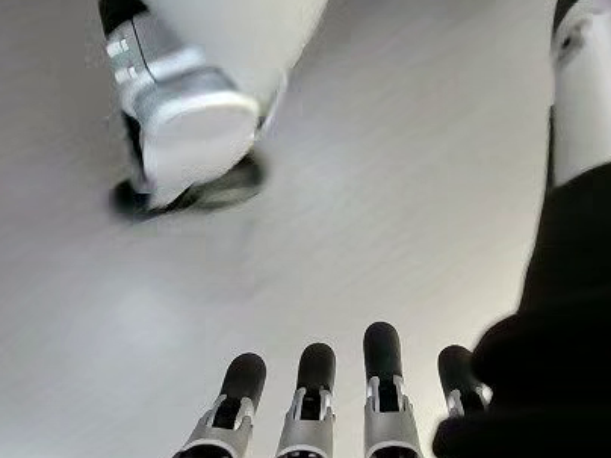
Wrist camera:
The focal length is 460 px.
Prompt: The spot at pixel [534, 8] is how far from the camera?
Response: Roughly 634 millimeters

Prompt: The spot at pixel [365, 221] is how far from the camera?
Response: Roughly 657 millimeters

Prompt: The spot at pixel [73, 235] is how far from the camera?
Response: Roughly 649 millimeters

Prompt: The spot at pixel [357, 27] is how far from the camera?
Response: Roughly 630 millimeters

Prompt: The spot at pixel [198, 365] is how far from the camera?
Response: Roughly 664 millimeters

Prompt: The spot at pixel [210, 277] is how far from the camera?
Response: Roughly 655 millimeters

